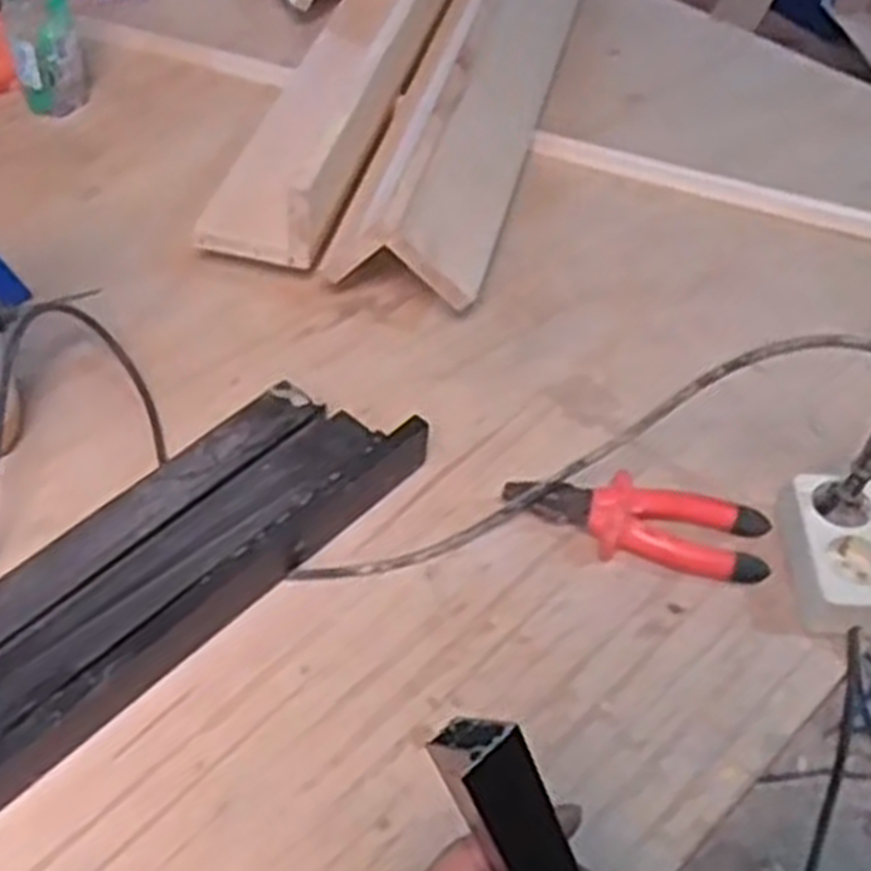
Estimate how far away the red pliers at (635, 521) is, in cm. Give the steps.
Edge pixels: (530, 512), (765, 563)
Actual size across the view ≈ 16.4 cm
Size in the image = sqrt((765 - 530)^2 + (563 - 512)^2) = 240 px
Focal length ≈ 1140 px
Distance from the camera = focal length * actual size / size in the image = 1140 * 16.4 / 240 = 77.9 cm
